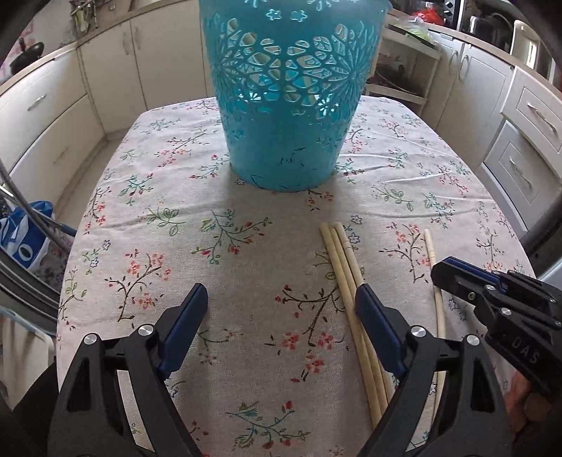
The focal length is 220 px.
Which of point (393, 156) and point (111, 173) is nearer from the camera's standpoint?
point (111, 173)

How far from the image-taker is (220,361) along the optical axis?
0.099 m

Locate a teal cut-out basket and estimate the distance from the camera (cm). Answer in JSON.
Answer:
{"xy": [292, 105], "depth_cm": 11.1}

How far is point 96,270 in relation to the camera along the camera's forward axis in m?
0.120

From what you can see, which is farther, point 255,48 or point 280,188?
point 280,188

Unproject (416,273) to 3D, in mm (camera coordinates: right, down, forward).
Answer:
(102, 33, 136)

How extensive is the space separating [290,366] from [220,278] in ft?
0.222

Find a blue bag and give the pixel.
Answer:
[25,239]

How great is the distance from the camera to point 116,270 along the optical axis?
12.3 cm

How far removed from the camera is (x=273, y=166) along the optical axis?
0.507 feet

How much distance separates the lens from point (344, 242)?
15.0cm

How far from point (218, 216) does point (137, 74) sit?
122.3 centimetres

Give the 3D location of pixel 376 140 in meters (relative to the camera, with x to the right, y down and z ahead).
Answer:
(0.124, -0.114, 0.242)

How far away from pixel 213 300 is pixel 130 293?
60 mm

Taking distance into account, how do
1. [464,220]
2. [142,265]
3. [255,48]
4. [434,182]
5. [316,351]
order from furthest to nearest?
[434,182] → [464,220] → [142,265] → [316,351] → [255,48]

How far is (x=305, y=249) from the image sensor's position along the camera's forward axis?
14.6cm

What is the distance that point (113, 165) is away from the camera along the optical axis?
0.192 metres

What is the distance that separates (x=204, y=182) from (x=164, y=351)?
0.485 feet

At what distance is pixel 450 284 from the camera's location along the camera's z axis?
108 millimetres
